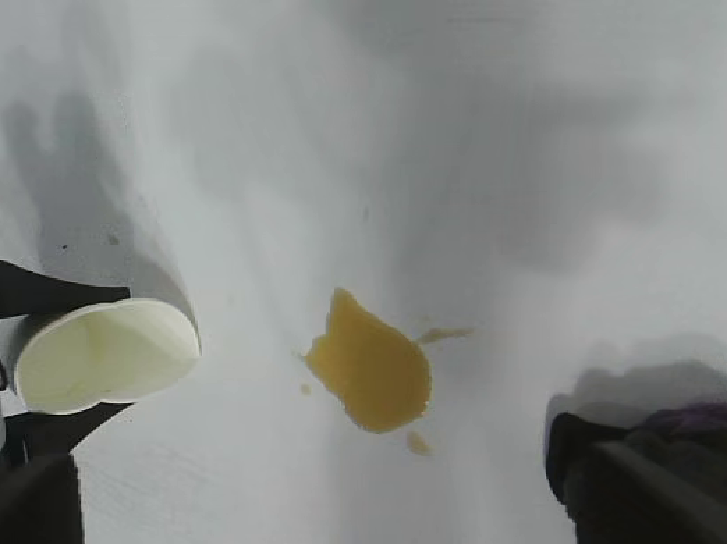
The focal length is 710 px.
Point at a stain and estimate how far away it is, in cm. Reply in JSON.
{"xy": [371, 370], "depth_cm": 29.0}
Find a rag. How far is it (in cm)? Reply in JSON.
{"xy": [710, 416], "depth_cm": 21.0}
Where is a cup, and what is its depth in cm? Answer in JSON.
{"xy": [105, 355], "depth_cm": 28.9}
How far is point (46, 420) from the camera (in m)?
0.268
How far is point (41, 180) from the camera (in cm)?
37.1
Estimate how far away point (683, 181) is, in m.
0.219
